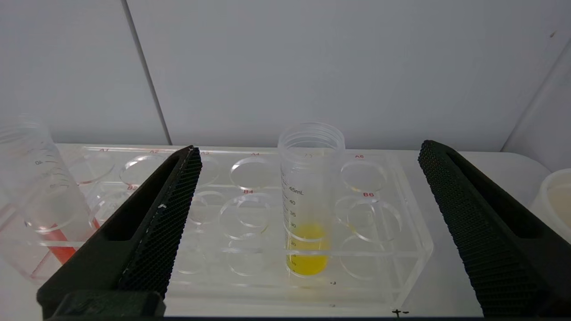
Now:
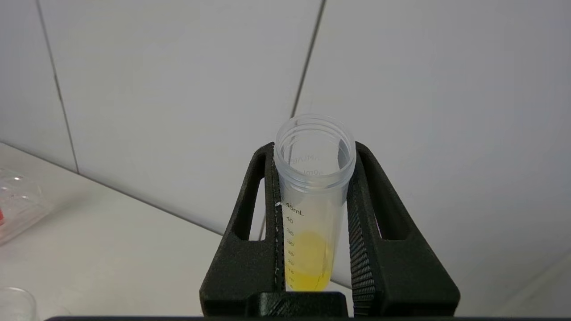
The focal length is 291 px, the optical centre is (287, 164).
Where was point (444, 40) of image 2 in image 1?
out of view
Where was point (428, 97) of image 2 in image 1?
out of view
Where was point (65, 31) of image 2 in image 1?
out of view
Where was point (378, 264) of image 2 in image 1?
on the gripper
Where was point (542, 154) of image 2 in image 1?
out of view
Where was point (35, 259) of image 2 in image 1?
out of view
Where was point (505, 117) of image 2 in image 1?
out of view
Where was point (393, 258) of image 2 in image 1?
on the gripper
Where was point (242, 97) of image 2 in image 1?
out of view
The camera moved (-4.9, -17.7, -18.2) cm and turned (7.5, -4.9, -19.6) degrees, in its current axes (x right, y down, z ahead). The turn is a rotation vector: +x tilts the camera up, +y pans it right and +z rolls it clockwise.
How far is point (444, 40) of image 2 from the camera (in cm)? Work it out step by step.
In image 1: out of view, so can't triangulate
Depth by eye ~ 29.4 cm
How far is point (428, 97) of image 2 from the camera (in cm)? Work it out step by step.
In image 1: out of view, so can't triangulate
Depth by eye ~ 32.6 cm
